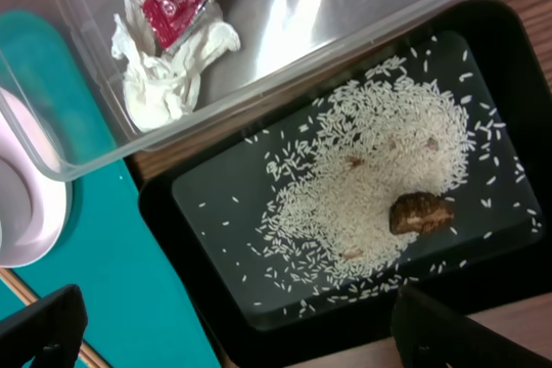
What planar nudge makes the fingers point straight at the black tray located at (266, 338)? Roughly 2.6 centimetres to the right and 18.9 centimetres down.
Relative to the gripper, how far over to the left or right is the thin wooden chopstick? Probably 25.9 centimetres to the left.
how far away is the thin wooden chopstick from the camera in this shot Approximately 36.5 centimetres.
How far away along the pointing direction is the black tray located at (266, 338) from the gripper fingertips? Something like 14.8 centimetres.
